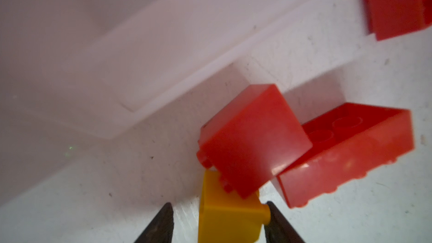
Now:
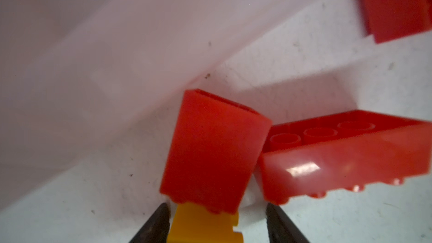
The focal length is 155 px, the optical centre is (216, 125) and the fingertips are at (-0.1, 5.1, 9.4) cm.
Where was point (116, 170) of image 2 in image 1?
[137, 152]
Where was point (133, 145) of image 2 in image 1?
[155, 128]
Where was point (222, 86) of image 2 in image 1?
[244, 73]
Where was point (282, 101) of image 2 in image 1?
[295, 89]
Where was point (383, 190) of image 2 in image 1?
[376, 172]
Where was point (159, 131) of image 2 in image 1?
[181, 115]
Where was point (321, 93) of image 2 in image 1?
[329, 83]
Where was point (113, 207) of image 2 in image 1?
[131, 190]
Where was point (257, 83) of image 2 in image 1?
[275, 72]
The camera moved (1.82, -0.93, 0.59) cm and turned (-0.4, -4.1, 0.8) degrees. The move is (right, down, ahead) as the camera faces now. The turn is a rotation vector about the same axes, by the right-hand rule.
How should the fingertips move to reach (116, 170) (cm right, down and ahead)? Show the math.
Match in image 1: (137, 152)
Lens distortion: small
Corrected for the turn = (137, 152) rotated by (0.4, 4.1, -0.8) degrees = (151, 151)
Parallax in x = 151 - 116 = 35 px
Pixels from centre = 151 - 216 = -65 px
Depth = (focal length * move right - pixels from centre * move ahead) / parallax = (155 * 1.82 - (-65) * 0.59) / 35 = (282.1 - (-38.35)) / 35 = 320.45 / 35 = 9.2 cm
Right of the camera ~ -5.9 cm
Down from the camera ~ 2.5 cm
From the fingertips = (right, down, depth) - fingertips = (-5.9, 2.5, 9.2) - (-0.1, 5.1, 9.4) = (-5.8, -2.6, -0.2) cm
If I closed now, would that point be between the fingertips? no
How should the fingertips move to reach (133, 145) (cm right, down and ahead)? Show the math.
Match in image 1: (155, 128)
Lens distortion: small
Corrected for the turn = (155, 128) rotated by (0.4, 4.1, -0.8) degrees = (168, 128)
Parallax in x = 168 - 133 = 35 px
Pixels from centre = 168 - 216 = -48 px
Depth = (focal length * move right - pixels from centre * move ahead) / parallax = (155 * 1.82 - (-48) * 0.59) / 35 = (282.1 - (-28.32)) / 35 = 310.42 / 35 = 8.9 cm
Right of the camera = (x - centre x) * depth / focal length = (133 - 216) * 8.9 / 155 = -4.8 cm
Down from the camera = (y - centre y) * depth / focal length = (145 - 125) * 8.9 / 155 = 1.1 cm
From the fingertips = (right, down, depth) - fingertips = (-4.8, 1.1, 8.9) - (-0.1, 5.1, 9.4) = (-4.7, -4.0, -0.5) cm
If I closed now, would that point be between the fingertips? no
